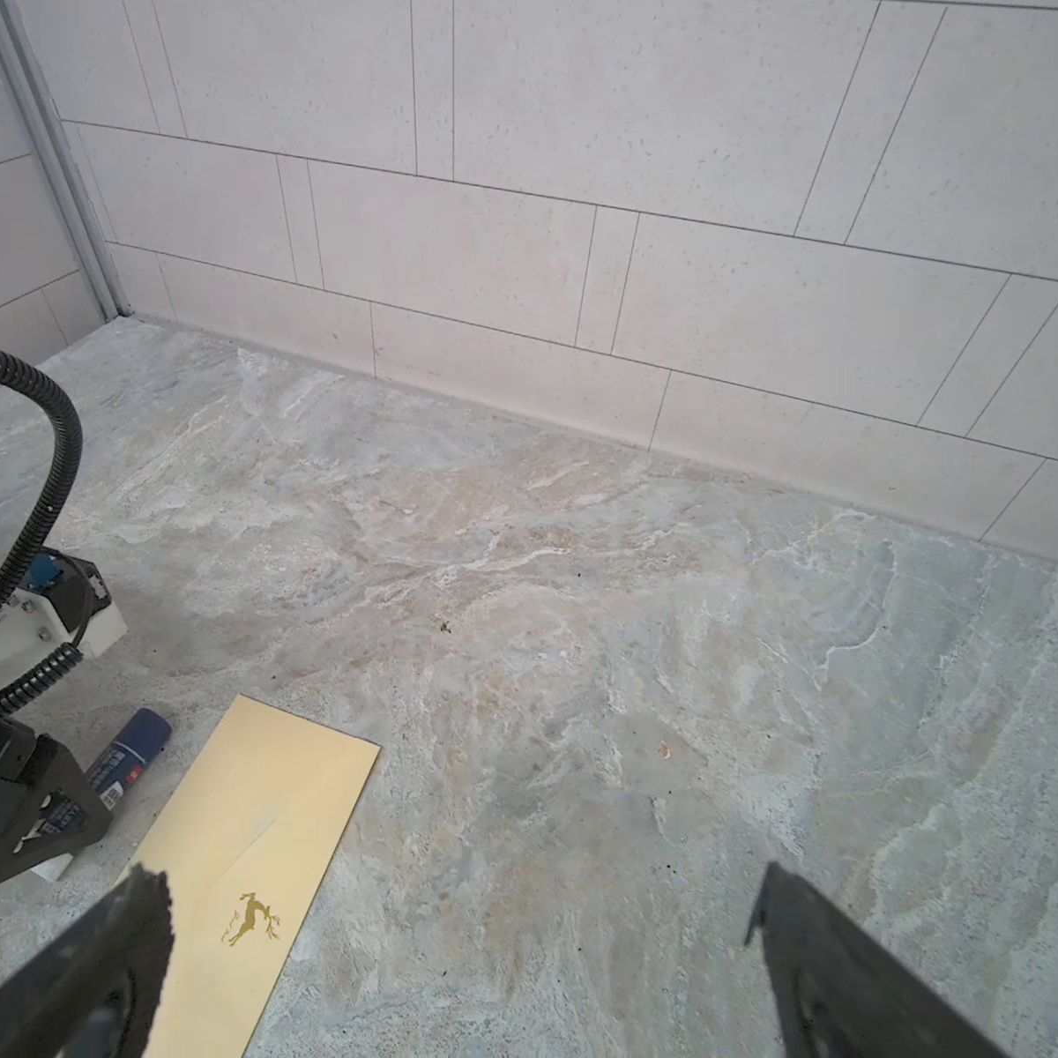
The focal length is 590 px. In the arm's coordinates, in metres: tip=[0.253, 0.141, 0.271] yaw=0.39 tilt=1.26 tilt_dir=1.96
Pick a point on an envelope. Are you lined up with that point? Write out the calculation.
Envelope: at (257, 825)
Where the gripper would land if lowered straight down: below the picture
Offset right in the picture ≈ -0.119 m
Offset up in the picture ≈ 0.126 m
Picture right, in the arm's axes = (cos(yaw), sin(yaw)) = (cos(0.39), sin(0.39)) = (0.925, 0.380)
Picture up, in the arm's axes = (-sin(yaw), cos(yaw)) = (-0.380, 0.925)
Move = offset right * picture right + offset up * picture up = -0.119 * (0.925, 0.380) + 0.126 * (-0.380, 0.925) = (-0.158, 0.071) m
Target = tip + move = (0.253, 0.141) + (-0.158, 0.071) = (0.095, 0.212) m
Length of the move = sqrt((-0.158)^2 + 0.071^2) = 0.173 m
Lined up (within 0.02 m)? 0.173 >= 0.02, so no
